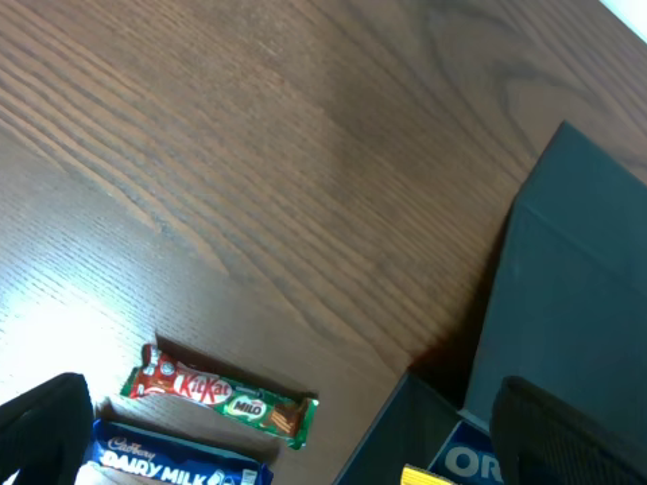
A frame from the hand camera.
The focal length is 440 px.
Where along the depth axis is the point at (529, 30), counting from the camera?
363 millimetres

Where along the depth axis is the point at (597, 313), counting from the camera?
372 millimetres

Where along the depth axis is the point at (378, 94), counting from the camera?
339 millimetres

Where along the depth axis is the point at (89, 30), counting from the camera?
289 millimetres

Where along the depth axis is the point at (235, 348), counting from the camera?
330 millimetres

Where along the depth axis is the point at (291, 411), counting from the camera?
324 millimetres

